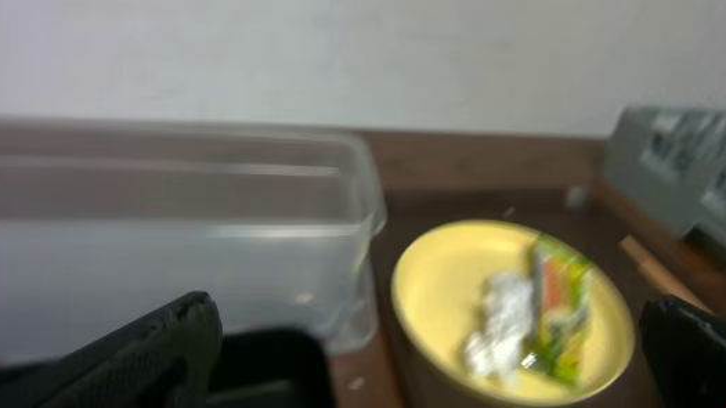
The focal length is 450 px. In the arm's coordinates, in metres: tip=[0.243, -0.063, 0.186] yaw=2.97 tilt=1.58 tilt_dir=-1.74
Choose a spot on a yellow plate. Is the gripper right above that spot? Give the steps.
Yellow plate: at (469, 249)
Going straight down, the gripper lands: below the picture
Error right in the picture ≈ 0.067 m
Error up in the picture ≈ 0.266 m
Picture right, in the arm's axes = (cos(yaw), sin(yaw)) = (cos(2.97), sin(2.97)) = (-0.985, 0.171)
Picture up, in the arm's axes = (-sin(yaw), cos(yaw)) = (-0.171, -0.985)
Move = error right * picture right + error up * picture up = 0.067 * (-0.985, 0.171) + 0.266 * (-0.171, -0.985) = (-0.111, -0.251) m
New position = tip + move = (0.243, -0.063) + (-0.111, -0.251) = (0.132, -0.314) m
Distance to move = sqrt((-0.111)^2 + (-0.251)^2) = 0.274 m
Lined up (within 0.02 m)? 0.274 >= 0.02, so no
